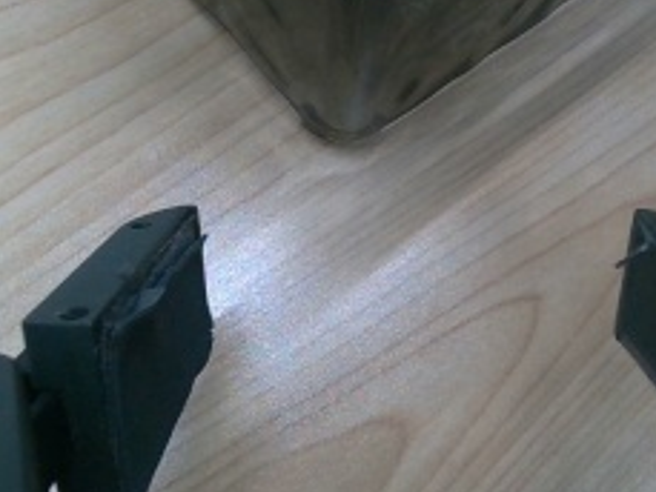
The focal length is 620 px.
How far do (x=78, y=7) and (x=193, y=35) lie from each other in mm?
27

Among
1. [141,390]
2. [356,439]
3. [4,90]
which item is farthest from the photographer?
[4,90]

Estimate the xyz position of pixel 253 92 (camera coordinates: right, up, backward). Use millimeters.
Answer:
(-16, 35, -143)

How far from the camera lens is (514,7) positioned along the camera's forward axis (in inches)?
5.25

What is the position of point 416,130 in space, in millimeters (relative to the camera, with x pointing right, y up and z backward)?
(21, 27, -142)

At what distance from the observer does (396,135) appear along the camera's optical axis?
0.141 meters

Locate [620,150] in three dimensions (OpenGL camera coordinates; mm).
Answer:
(70, 23, -144)

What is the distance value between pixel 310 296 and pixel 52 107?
0.228ft

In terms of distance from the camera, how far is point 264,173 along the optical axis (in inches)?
5.36

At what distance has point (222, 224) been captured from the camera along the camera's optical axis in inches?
5.17

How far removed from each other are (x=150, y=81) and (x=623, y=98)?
0.369 ft

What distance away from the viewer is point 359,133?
137 millimetres

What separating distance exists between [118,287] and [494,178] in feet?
0.298

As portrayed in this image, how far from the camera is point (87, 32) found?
0.479ft

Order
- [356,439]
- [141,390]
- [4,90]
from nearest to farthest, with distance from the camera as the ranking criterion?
[141,390], [356,439], [4,90]

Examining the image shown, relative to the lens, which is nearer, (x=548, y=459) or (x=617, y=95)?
(x=548, y=459)

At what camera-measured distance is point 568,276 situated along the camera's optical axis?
0.131m

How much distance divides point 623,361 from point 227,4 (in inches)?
4.44

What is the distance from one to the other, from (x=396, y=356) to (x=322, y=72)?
0.188ft

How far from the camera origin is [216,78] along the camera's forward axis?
0.144 meters

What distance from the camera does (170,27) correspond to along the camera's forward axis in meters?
0.148

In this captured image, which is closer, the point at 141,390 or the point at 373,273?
the point at 141,390

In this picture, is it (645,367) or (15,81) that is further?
(15,81)
